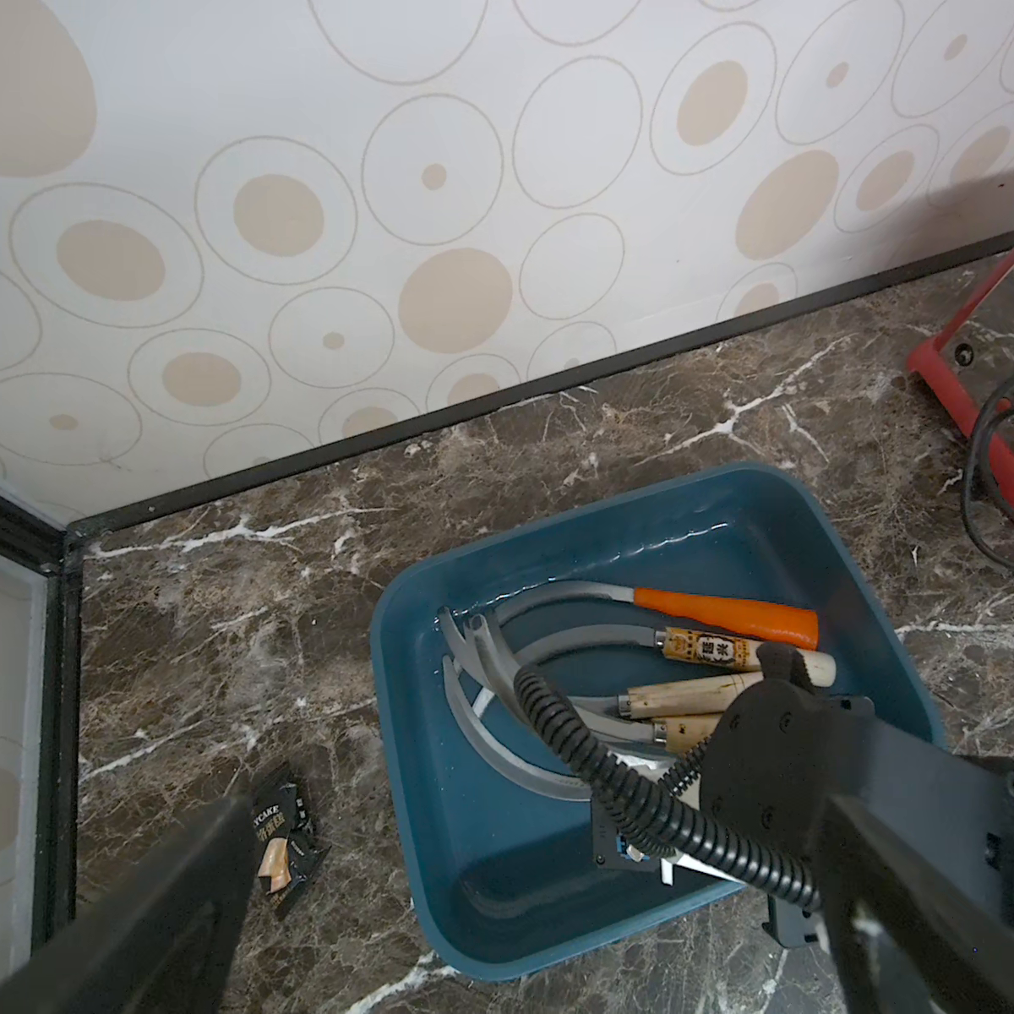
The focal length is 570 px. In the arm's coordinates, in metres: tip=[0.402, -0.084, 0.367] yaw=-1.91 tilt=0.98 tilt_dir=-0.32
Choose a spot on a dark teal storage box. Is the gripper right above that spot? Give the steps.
Dark teal storage box: at (517, 902)
Where the gripper would land: (551, 841)
Gap right in the image ≈ -0.023 m
Gap up in the image ≈ -0.034 m
Image right, in the arm's axes = (cos(yaw), sin(yaw)) = (cos(-1.91), sin(-1.91)) = (-0.333, -0.943)
Image up, in the arm's axes = (-sin(yaw), cos(yaw)) = (0.943, -0.333)
Move = gap right × image right + gap up × image up = -0.023 × (-0.333, -0.943) + (-0.034) × (0.943, -0.333) = (-0.024, 0.033) m
Goal = tip + move = (0.402, -0.084) + (-0.024, 0.033) = (0.378, -0.051) m
Distance to move = √((-0.024)² + 0.033²) = 0.041 m
Lined up (within 0.02 m)? 0.041 ≥ 0.02, so no
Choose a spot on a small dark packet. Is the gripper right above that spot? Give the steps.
Small dark packet: at (286, 836)
Where the gripper would land: (551, 841)
Gap right in the image ≈ -0.183 m
Gap up in the image ≈ 0.003 m
Image right, in the arm's axes = (cos(yaw), sin(yaw)) = (cos(-1.91), sin(-1.91)) = (-0.333, -0.943)
Image up, in the arm's axes = (-sin(yaw), cos(yaw)) = (0.943, -0.333)
Move = gap right × image right + gap up × image up = -0.183 × (-0.333, -0.943) + 0.003 × (0.943, -0.333) = (0.064, 0.172) m
Goal = tip + move = (0.402, -0.084) + (0.064, 0.172) = (0.466, 0.088) m
Distance to move = √(0.064² + 0.172²) = 0.184 m
Lined up (within 0.02 m)? 0.184 ≥ 0.02, so no
